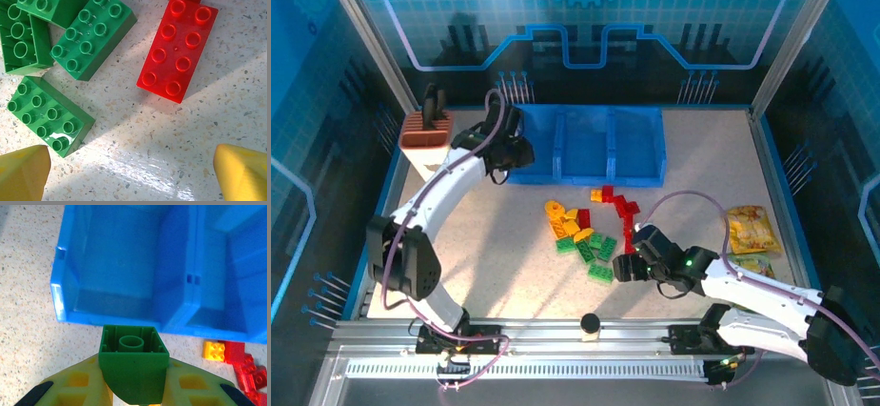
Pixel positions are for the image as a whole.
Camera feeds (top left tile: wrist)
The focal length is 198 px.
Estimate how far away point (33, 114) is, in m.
0.149
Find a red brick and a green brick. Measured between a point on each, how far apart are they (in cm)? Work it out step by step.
Red brick: pixel (177, 49), depth ≈ 12.4 cm
Green brick: pixel (49, 115), depth ≈ 14.3 cm
Offset across the image ≈ 9.9 cm
Depth offset = 14.3 − 12.4 = 1.9 cm
Total distance = √(offset across the image² + depth offset²) = √(9.9² + 1.9²) = 10.1 cm
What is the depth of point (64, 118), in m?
0.143
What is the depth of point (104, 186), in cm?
15.3
